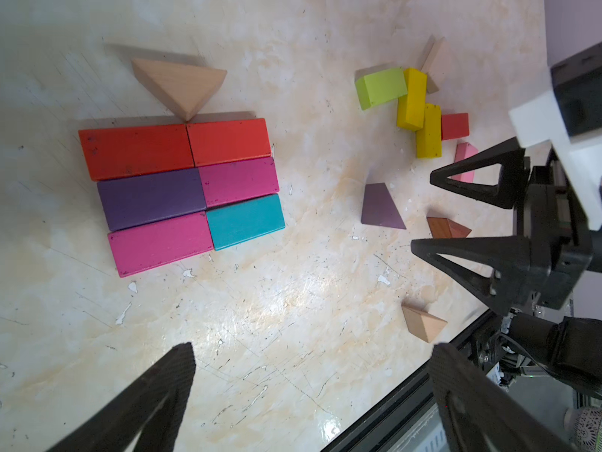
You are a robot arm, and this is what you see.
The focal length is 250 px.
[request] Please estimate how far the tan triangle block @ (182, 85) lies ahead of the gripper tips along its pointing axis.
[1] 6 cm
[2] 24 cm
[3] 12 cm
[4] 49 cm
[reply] [3]
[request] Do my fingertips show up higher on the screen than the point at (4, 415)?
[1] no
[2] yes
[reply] [2]
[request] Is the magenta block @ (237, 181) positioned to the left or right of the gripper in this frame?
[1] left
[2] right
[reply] [1]
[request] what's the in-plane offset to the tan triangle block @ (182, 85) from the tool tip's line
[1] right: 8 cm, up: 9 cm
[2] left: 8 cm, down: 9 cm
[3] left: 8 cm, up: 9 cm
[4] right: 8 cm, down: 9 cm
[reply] [3]
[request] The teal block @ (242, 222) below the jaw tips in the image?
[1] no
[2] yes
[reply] [1]
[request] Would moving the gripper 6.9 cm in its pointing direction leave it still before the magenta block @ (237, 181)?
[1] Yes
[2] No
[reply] [1]
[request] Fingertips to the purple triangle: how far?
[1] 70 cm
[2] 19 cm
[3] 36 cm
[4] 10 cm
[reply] [2]
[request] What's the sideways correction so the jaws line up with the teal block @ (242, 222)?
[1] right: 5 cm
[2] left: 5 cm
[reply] [2]
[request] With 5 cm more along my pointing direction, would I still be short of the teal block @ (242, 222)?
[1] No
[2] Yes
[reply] [2]
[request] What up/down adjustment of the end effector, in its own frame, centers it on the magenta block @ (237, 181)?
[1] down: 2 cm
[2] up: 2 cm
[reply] [2]
